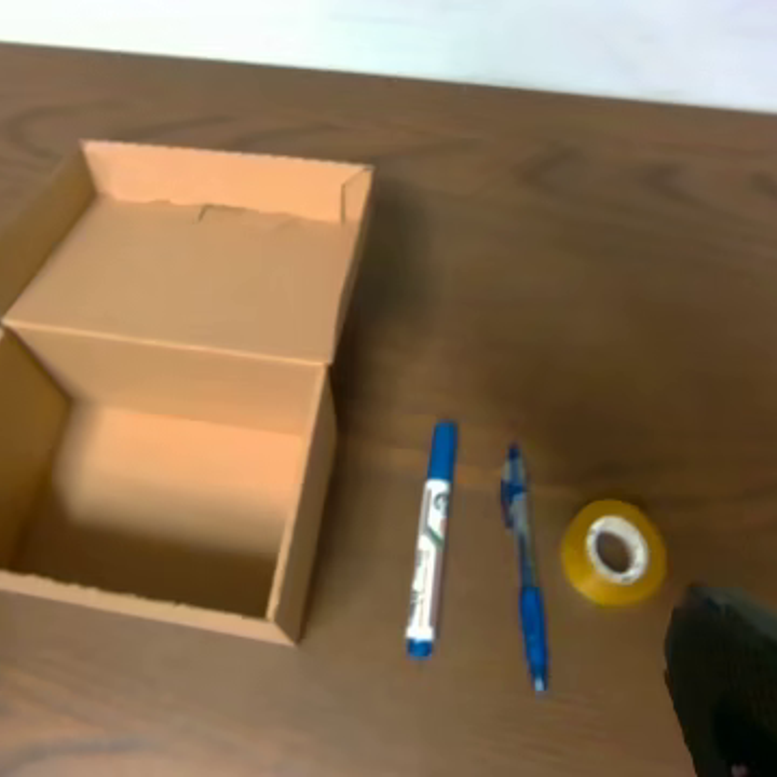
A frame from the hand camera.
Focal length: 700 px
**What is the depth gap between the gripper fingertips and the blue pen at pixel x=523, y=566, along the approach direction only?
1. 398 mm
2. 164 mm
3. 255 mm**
3

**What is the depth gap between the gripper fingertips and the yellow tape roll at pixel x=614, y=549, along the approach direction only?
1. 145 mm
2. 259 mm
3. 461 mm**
2

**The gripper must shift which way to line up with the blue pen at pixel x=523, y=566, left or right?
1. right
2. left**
1

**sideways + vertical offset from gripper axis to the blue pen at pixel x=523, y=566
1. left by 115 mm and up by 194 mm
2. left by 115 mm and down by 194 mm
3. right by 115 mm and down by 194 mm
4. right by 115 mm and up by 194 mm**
3

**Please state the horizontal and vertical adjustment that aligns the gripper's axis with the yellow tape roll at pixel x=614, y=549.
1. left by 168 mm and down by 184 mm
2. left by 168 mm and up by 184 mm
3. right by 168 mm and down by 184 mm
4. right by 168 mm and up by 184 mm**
3

